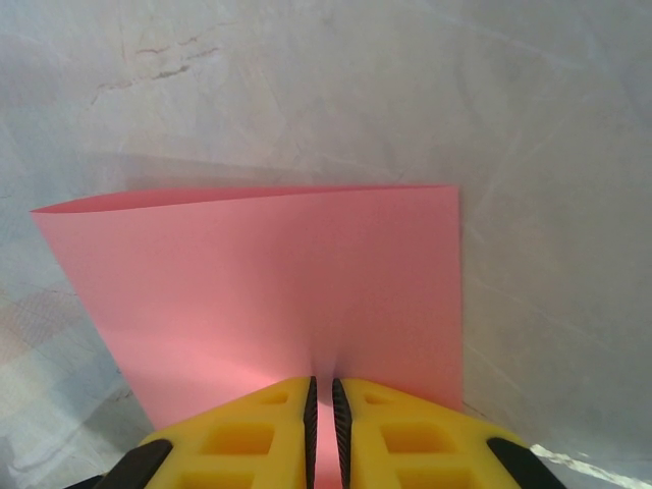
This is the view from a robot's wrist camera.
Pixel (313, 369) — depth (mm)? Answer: approximately 91mm
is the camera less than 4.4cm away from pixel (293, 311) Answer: no
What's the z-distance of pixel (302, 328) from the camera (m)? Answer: approximately 0.086m
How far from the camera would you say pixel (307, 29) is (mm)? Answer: approximately 61mm
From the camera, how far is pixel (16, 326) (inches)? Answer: approximately 6.7in
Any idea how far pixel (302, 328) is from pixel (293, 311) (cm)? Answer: approximately 0.5cm
